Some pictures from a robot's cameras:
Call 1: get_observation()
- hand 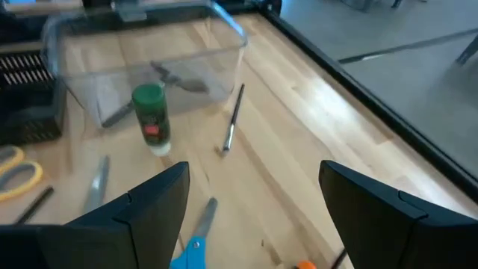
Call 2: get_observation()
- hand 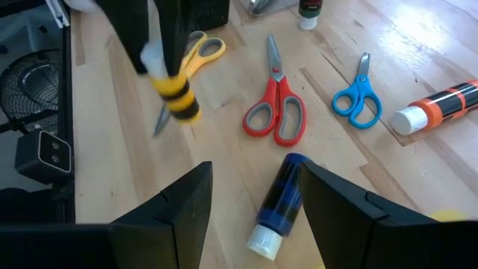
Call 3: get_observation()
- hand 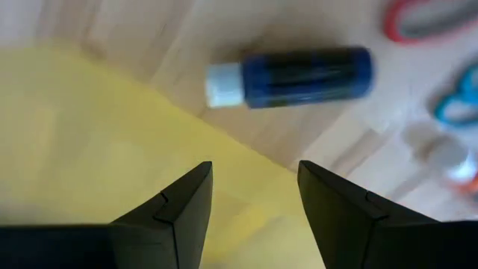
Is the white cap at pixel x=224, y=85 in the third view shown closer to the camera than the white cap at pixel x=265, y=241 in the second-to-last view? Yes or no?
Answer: yes
